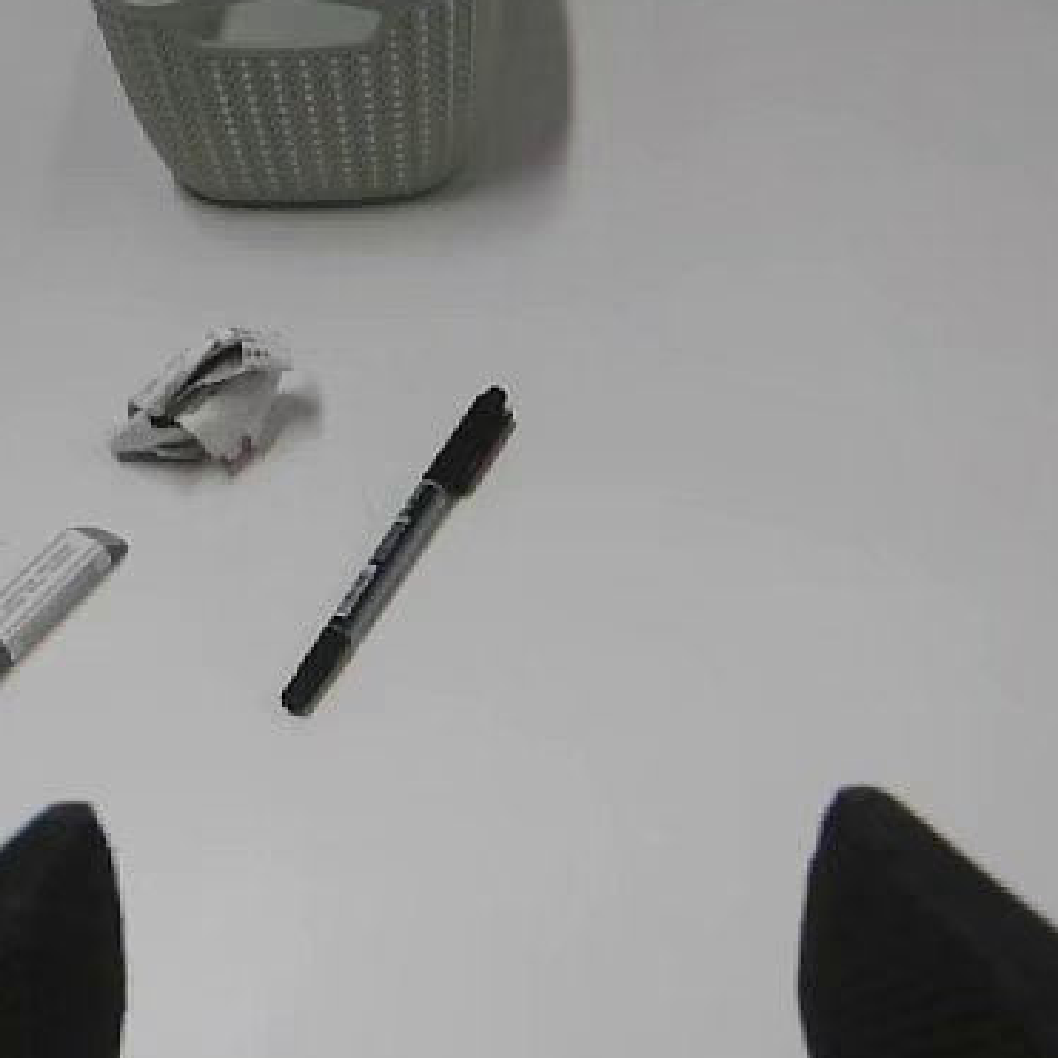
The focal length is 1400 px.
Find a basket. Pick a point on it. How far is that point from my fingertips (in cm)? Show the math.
Where the fingertips would meet: at (469, 909), depth: about 12.1 cm
Basket: at (289, 95), depth: about 49.8 cm
Forward = object depth - fingertip depth = 49.8 - 12.1 = 37.7 cm
Right of the fingertips: about -6.7 cm
Down from the fingertips: about -21.0 cm
Straight-line distance = sqrt(forward^2 + right^2 + down^2) = sqrt(37.7^2 + (-6.7)^2 + (-21.0)^2) = 43.7 cm
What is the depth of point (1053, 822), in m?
0.37
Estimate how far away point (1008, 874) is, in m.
0.36
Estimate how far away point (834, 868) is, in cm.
11.2
